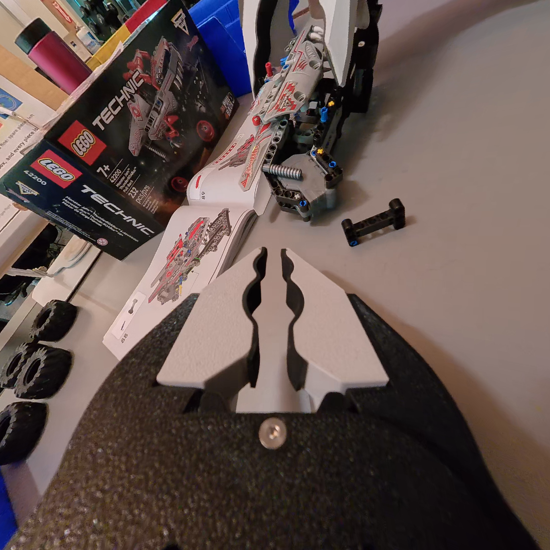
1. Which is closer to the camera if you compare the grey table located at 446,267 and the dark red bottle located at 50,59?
grey table
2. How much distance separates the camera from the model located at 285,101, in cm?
17.1
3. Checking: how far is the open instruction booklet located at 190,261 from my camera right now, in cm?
24.7
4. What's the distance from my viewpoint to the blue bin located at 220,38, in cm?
33.6
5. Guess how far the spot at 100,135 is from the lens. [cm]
24.5
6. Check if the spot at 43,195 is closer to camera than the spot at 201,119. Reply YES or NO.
YES.
